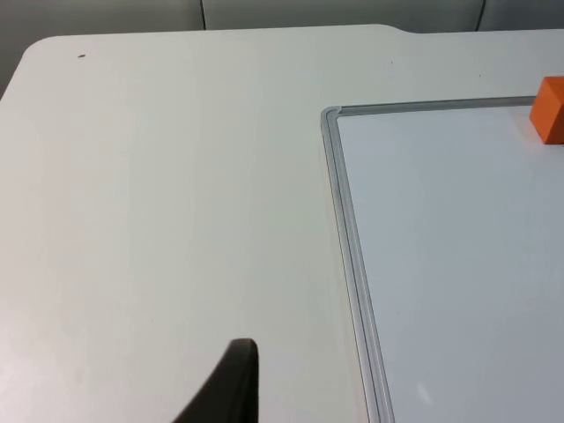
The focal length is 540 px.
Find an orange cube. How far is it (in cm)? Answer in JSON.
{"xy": [547, 114], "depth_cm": 55.2}
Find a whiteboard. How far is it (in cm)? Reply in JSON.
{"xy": [449, 194], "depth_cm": 52.0}
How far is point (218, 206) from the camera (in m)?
0.51
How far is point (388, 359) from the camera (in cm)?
40.8
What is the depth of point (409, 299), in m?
0.44
